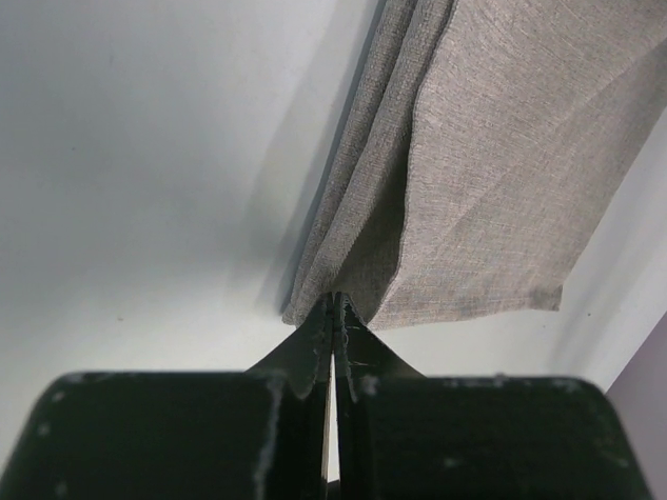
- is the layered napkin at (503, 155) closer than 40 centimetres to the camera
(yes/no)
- yes
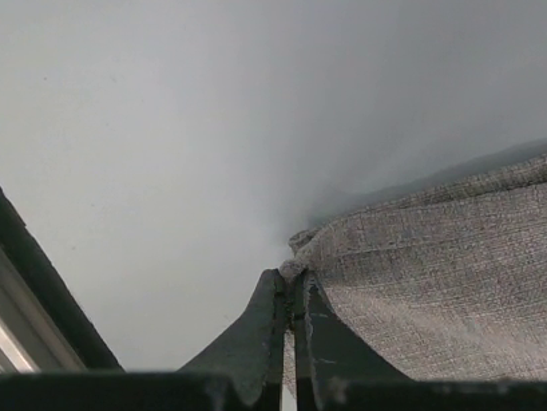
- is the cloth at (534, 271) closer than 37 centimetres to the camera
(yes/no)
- yes
